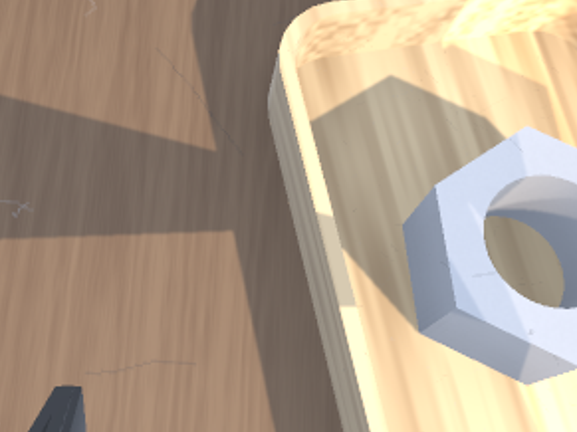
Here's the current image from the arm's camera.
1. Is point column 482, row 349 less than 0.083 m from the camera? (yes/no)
no
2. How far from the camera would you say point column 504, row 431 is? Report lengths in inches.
5.5 in
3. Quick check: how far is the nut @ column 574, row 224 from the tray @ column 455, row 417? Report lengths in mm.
43 mm
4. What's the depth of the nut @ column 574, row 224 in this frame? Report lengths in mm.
145 mm
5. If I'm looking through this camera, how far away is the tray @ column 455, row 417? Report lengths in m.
0.139 m
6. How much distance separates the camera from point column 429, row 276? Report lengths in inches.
5.4 in
